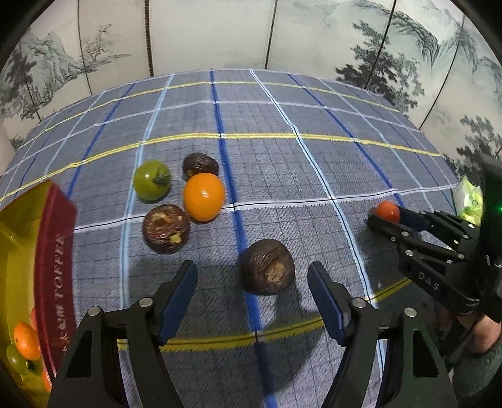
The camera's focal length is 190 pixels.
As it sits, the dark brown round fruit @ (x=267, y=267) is 1.0 inches tall.
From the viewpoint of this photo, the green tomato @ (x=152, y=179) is 5.8 inches away.
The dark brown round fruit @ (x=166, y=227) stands 1.0 inches high.
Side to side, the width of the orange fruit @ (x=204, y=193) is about 1.3 inches.
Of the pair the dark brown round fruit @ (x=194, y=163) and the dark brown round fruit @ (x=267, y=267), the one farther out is the dark brown round fruit @ (x=194, y=163).
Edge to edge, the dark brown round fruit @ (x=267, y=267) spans 1.5 inches.
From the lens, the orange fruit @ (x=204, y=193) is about 5.6 inches away.
